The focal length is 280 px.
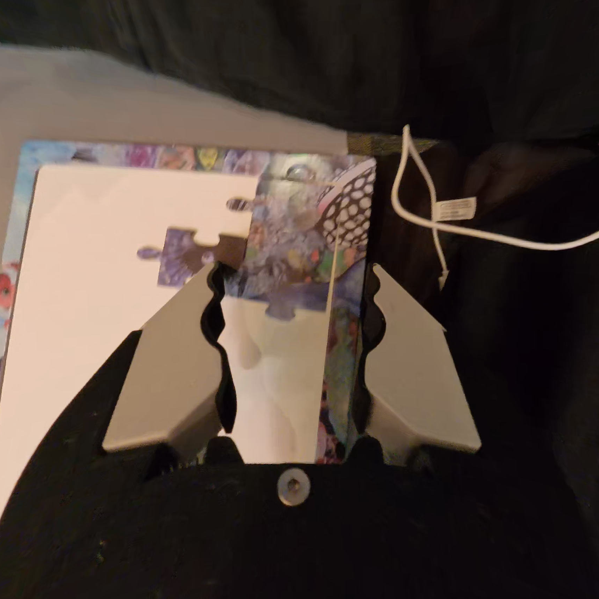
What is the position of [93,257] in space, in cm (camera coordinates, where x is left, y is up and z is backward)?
(12.0, 2.5, -16.4)

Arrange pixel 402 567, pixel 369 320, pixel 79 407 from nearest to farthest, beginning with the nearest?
pixel 402 567 < pixel 79 407 < pixel 369 320

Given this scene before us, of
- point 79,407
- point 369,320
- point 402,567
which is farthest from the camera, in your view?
point 369,320

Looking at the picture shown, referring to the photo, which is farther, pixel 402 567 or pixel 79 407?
pixel 79 407

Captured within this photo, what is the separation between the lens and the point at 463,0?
4.40 inches

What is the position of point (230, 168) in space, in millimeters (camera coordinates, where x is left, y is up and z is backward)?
(38, 74, -156)

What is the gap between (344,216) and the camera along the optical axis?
0.485 feet

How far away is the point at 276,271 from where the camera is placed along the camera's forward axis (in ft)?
0.494

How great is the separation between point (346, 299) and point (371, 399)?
0.260ft

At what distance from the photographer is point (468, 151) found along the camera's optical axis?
20.4 centimetres

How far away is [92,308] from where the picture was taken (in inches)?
6.39

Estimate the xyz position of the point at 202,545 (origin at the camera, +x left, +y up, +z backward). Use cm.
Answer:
(1.5, -3.8, -4.4)

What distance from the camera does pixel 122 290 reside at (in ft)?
0.527

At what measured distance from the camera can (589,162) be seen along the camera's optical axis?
6.82 inches

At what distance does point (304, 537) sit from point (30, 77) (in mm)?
278

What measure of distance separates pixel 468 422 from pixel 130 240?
17.8 cm

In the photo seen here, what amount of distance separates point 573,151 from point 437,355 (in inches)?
8.52

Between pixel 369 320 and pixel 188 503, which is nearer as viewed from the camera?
pixel 188 503

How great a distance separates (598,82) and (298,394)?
0.196 m

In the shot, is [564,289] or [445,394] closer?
[445,394]

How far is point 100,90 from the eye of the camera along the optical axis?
0.168 m

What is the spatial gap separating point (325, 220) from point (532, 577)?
5.37 inches

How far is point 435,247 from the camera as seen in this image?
190 millimetres
